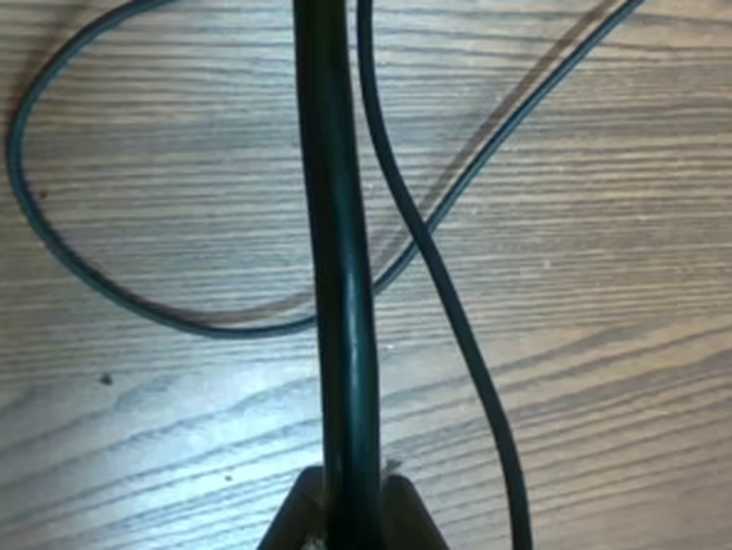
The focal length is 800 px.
nearest to cam (point (646, 186)|point (309, 509)): Point (309, 509)
camera range to point (375, 53): 27.1 centimeters
depth to point (452, 381): 32.1 centimeters
point (402, 50) camera depth: 27.3 centimeters
